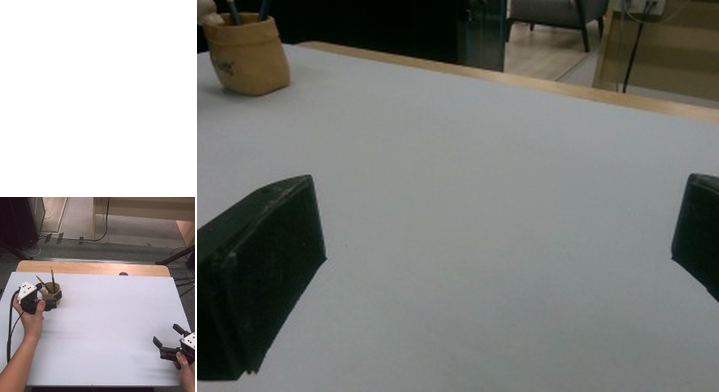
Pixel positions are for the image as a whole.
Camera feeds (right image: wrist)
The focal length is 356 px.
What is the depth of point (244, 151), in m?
0.314
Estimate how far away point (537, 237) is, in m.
0.223
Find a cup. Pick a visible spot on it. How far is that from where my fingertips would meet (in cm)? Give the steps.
Where the fingertips would meet: at (500, 216), depth ≈ 11.2 cm
Cup: at (244, 55), depth ≈ 38.9 cm
Forward = object depth - fingertip depth = 38.9 - 11.2 = 27.7 cm
Right of the fingertips ≈ -26.0 cm
Down from the fingertips ≈ -16.3 cm
Total distance = √(forward² + right² + down²) = √(27.7² + (-26.0)² + (-16.3)²) = 41.3 cm
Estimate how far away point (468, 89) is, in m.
0.436
